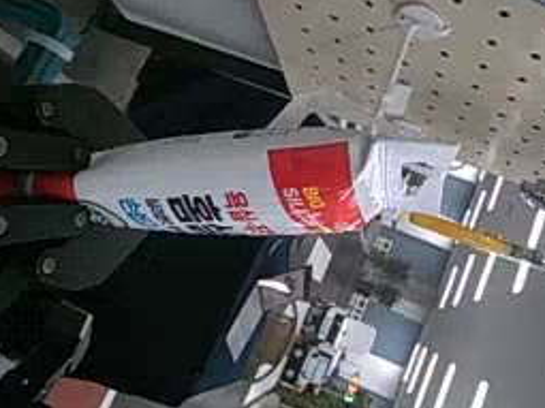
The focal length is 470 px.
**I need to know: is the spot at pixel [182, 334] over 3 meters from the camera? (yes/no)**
no

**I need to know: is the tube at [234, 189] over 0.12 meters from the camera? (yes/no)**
no

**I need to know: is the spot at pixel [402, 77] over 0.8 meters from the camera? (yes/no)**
no

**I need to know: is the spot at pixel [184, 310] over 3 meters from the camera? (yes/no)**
no

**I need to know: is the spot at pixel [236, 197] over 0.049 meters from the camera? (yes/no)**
yes

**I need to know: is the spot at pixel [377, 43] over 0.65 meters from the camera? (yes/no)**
no

